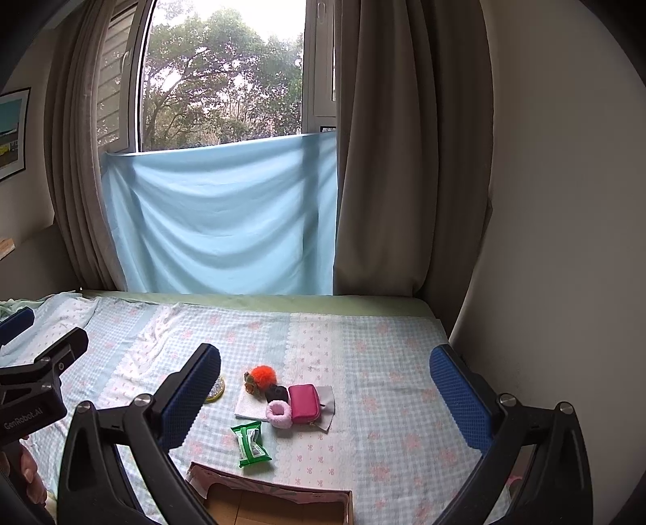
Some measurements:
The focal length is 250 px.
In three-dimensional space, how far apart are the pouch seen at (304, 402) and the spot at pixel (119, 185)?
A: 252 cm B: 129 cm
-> B
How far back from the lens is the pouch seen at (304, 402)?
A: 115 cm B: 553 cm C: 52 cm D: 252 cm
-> C
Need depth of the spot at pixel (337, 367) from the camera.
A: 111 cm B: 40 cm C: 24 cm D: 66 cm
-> D
